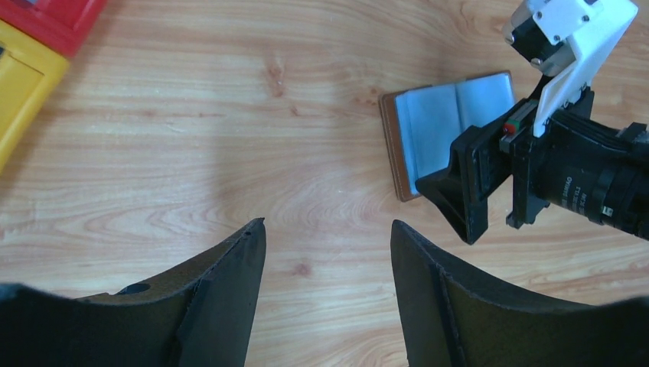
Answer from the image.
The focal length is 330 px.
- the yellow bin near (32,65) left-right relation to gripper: left
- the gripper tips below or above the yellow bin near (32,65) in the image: below
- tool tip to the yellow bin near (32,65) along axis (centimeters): 10
